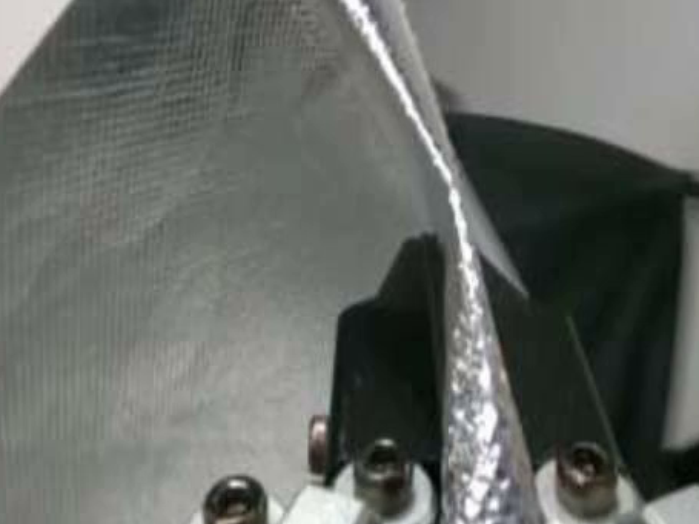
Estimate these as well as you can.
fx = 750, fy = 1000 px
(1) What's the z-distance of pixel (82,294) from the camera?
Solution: 0.18 meters
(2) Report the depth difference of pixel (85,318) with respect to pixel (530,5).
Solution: -2.68 meters
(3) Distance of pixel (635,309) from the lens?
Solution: 1.23 meters
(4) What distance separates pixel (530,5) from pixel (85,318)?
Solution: 2.88 meters
